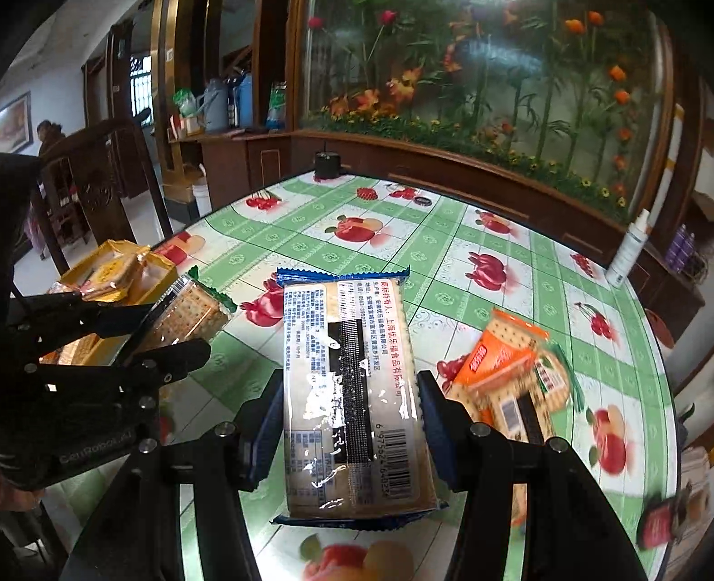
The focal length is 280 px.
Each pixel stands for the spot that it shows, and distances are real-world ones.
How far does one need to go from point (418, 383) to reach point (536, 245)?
488 millimetres

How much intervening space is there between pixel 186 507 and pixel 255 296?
8.86 inches

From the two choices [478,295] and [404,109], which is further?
[404,109]

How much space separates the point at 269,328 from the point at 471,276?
0.858 ft

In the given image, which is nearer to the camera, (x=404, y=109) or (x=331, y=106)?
(x=404, y=109)

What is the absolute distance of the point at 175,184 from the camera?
175.6cm

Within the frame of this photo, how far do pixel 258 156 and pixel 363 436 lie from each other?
1533 millimetres

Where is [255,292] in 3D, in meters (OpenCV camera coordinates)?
(-0.115, 0.001, 0.301)

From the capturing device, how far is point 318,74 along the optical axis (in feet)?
3.61

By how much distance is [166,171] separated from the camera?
1.73 m

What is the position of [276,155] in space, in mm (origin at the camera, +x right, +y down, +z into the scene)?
(-425, -727, 1331)

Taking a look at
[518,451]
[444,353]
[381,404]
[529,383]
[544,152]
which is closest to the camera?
[518,451]

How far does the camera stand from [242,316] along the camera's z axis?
0.890ft

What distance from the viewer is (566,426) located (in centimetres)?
18.7

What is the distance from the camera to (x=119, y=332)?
126 mm

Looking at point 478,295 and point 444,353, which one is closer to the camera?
point 444,353

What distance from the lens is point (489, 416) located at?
16.1cm

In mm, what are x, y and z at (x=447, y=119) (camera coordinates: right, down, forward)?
(404, -764, 1026)

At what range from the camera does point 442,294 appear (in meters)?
0.32

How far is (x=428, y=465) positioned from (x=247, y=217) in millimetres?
456

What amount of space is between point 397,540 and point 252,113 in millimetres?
1752

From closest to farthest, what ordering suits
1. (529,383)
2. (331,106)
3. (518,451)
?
(518,451) < (529,383) < (331,106)

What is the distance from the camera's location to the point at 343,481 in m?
0.08
